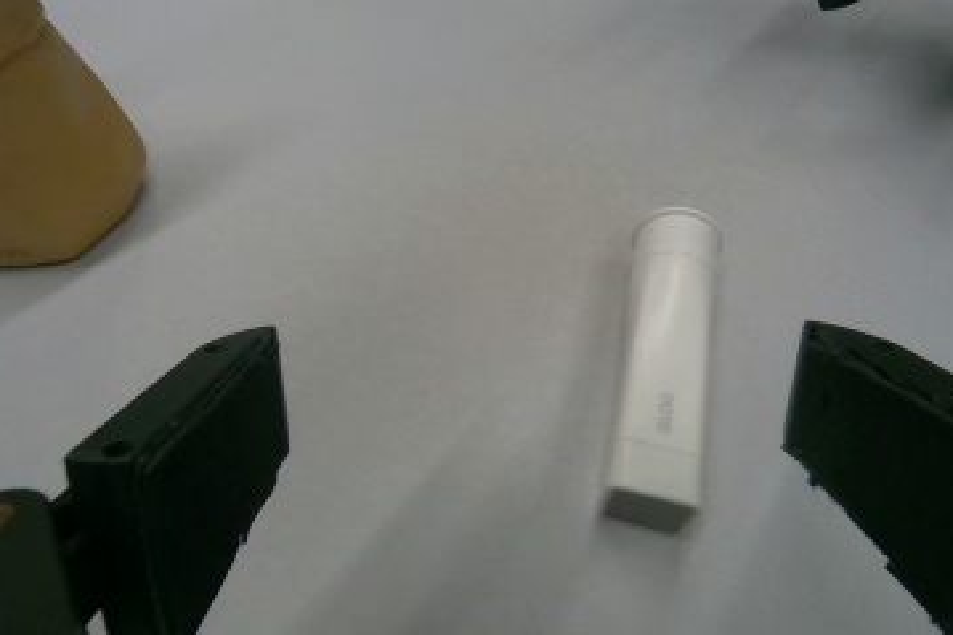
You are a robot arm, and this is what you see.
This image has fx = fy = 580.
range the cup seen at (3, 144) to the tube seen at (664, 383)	0.190 metres.
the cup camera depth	0.161 metres.
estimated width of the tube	0.019 metres.
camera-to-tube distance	0.133 metres.
